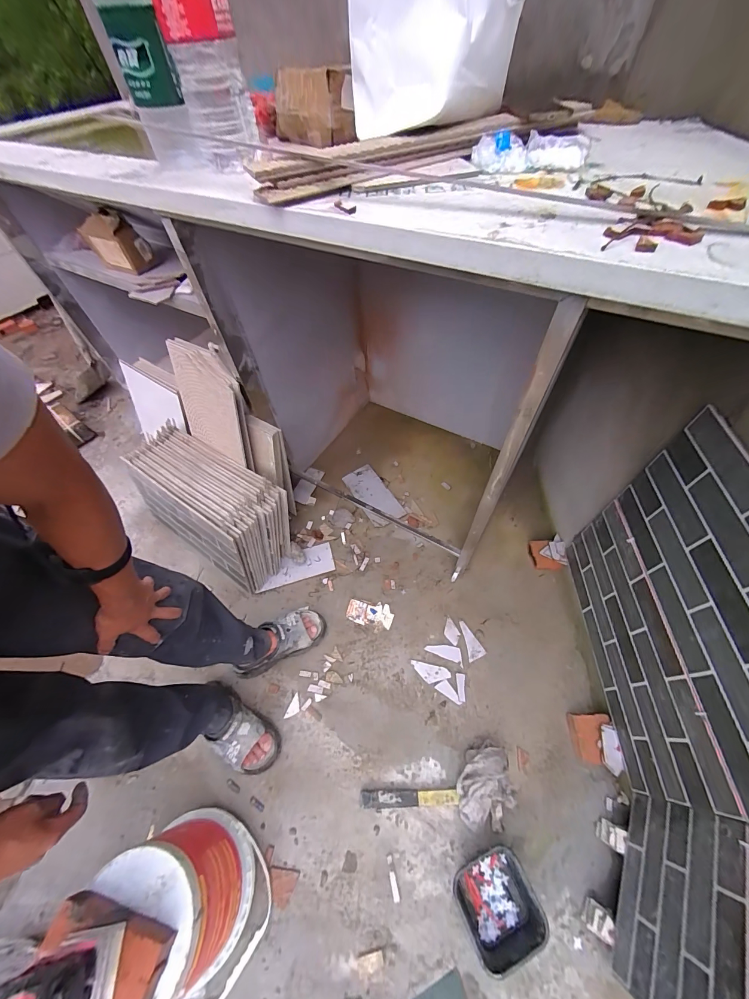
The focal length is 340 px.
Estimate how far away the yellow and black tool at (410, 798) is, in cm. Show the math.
Edges: (360, 800), (459, 800)
Real span across the line of sight ≈ 25.9 cm
Span in pixels = 459 − 360 = 99 px
Distance = focal length × real span ÷ span in pixels = 340 × 25.9 ÷ 99 = 88.9 cm
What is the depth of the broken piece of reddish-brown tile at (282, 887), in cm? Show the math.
Edges: (283, 867), (283, 909)
Real span across the line of sight ≈ 10.0 cm
Span in pixels = 909 − 867 = 42 px
Distance = focal length × real span ÷ span in pixels = 340 × 10.0 ÷ 42 = 81.0 cm
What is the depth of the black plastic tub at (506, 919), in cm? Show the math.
Edges: (473, 858), (525, 962)
Real span across the line of sight ≈ 25.9 cm
Span in pixels = √((525 − 473)² + (962 − 858)²) = 116 px
Distance = focal length × real span ÷ span in pixels = 340 × 25.9 ÷ 116 = 75.9 cm
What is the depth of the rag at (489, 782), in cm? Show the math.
Edges: (487, 743), (496, 831)
Real span across the line of sight ≈ 23.0 cm
Span in pixels = √((496 − 487)² + (831 − 743)²) = 88 px
Distance = focal length × real span ÷ span in pixels = 340 × 23.0 ÷ 88 = 88.9 cm
